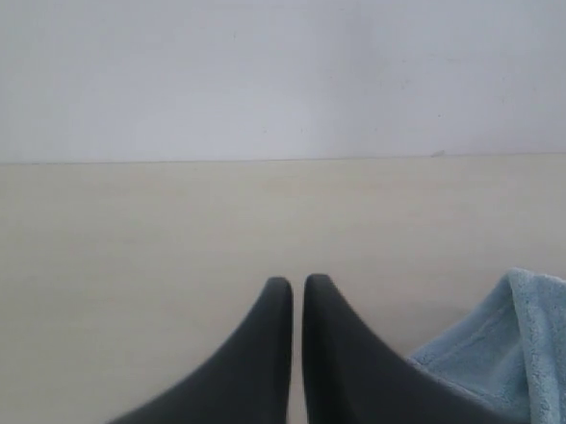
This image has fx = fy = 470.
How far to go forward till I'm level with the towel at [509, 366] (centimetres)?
19.8 centimeters
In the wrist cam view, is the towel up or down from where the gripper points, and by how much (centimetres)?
17.1 centimeters down
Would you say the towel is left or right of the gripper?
right
